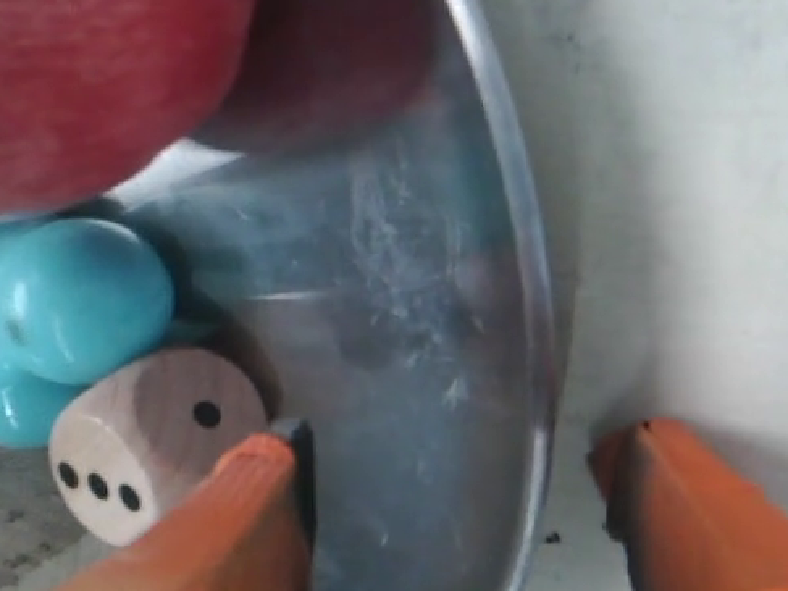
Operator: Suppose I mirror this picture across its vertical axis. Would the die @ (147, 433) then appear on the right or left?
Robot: right
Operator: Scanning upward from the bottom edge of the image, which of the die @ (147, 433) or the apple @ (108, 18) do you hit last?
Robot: the apple
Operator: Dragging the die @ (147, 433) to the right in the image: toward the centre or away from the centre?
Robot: toward the centre
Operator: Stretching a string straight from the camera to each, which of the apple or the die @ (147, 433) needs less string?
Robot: the apple
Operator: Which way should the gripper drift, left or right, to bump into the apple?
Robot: left
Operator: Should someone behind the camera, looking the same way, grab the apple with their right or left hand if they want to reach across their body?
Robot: right
